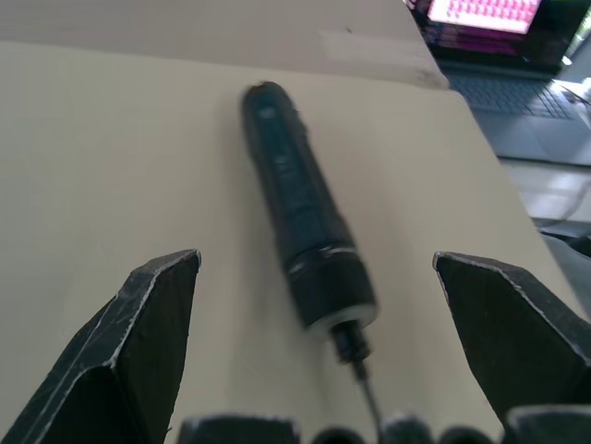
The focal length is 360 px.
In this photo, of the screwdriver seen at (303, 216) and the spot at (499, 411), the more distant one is the screwdriver seen at (303, 216).
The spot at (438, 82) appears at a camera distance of 12.6 in.
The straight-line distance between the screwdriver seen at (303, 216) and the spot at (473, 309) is 3.7 in.
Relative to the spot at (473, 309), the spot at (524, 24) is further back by 23.1 in.
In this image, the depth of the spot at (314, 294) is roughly 5.7 in.
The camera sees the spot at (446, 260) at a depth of 3.8 in.
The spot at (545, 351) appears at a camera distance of 2.5 in.
